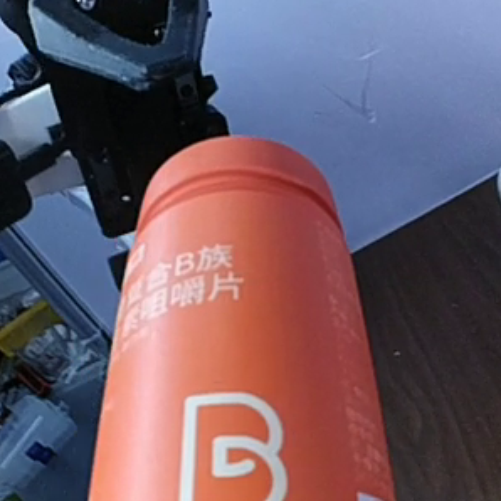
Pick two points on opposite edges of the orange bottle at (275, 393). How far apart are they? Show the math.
True size ≈ 4.7 cm
Opposite edges: (106, 393), (377, 393)
Size in pixels = 377 − 106 = 271 px
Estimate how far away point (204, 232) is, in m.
0.107
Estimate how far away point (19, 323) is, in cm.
97.5
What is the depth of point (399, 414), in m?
0.518
